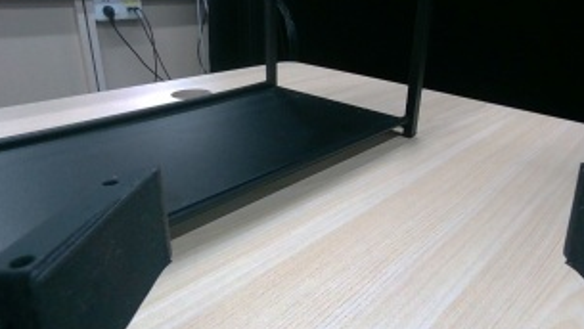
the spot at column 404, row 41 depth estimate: 104.7 cm
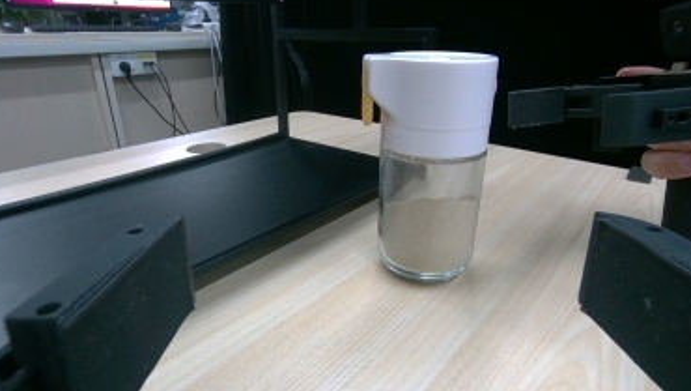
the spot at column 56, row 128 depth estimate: 139.8 cm
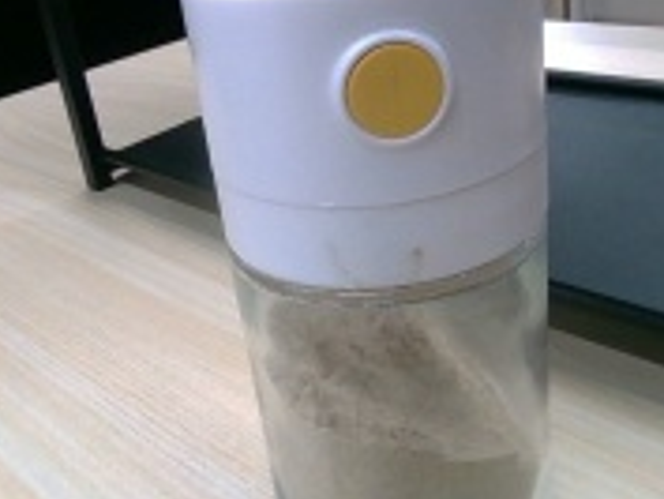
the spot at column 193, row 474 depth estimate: 22.6 cm
